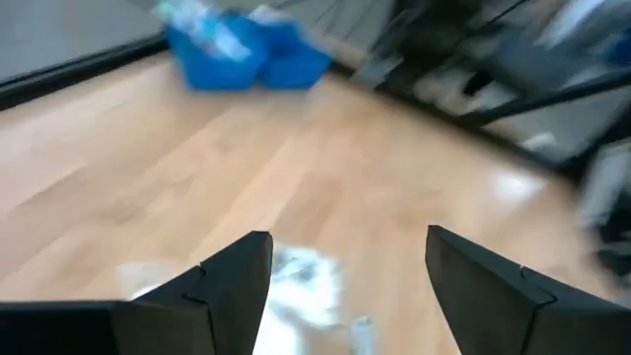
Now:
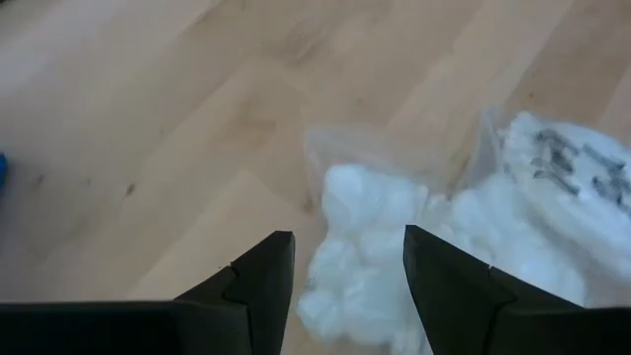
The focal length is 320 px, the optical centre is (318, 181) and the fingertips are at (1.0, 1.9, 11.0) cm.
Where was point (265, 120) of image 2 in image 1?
[88, 265]
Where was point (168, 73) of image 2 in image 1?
out of view
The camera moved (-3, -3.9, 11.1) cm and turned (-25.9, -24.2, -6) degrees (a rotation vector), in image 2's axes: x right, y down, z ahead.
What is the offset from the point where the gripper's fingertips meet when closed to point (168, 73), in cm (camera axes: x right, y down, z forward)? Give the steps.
Same point in image 1: out of view, so can't triangulate
Depth: about 19.8 cm
Right of the camera = (x - centre x) * depth / focal length = (168 - 318) * 19.8 / 320 = -9.3 cm
Down from the camera = (y - centre y) * depth / focal length = (73 - 181) * 19.8 / 320 = -6.7 cm
From the fingertips = (right, down, depth) - fingertips = (-9.3, -6.7, 19.8) - (1.0, 1.9, 11.0) = (-10.3, -8.6, 8.8) cm
Between the fingers? no
